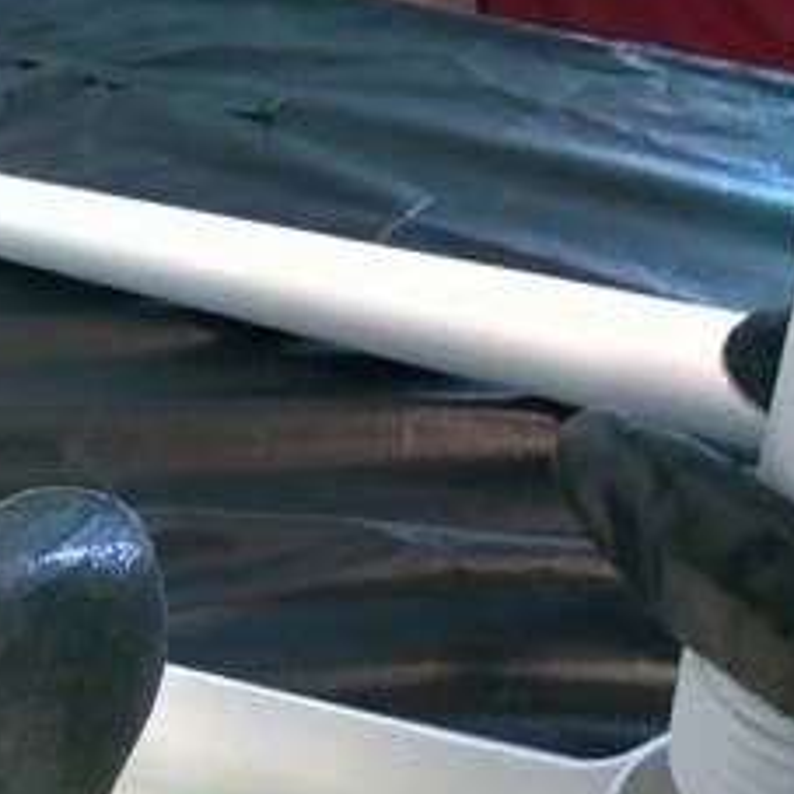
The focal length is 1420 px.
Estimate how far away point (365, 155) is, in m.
0.572
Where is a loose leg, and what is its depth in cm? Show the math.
Location: (313, 281)
Opposite edges: (321, 340), (346, 238)
Apparent span = √((346 - 321)² + (340 - 238)²) = 105 px
Actual span ≈ 3.4 cm
Distance from the camera = focal length × actual span / apparent span = 1420 × 3.4 / 105 = 46.0 cm
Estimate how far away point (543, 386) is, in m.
0.431
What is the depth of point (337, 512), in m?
0.382
